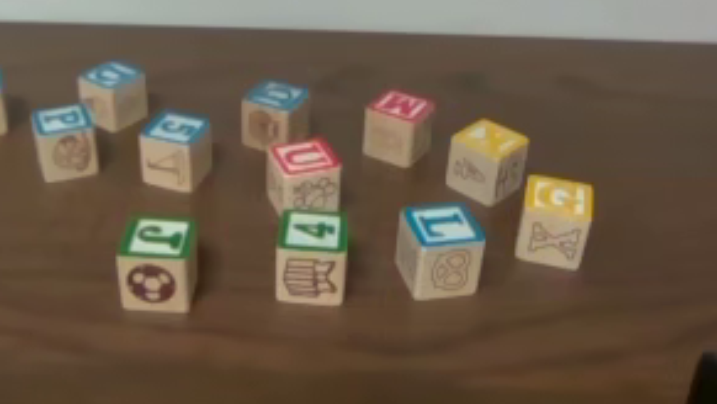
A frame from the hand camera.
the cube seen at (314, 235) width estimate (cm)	3.0
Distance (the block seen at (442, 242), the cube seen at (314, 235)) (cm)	5.6
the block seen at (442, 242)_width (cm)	3.8
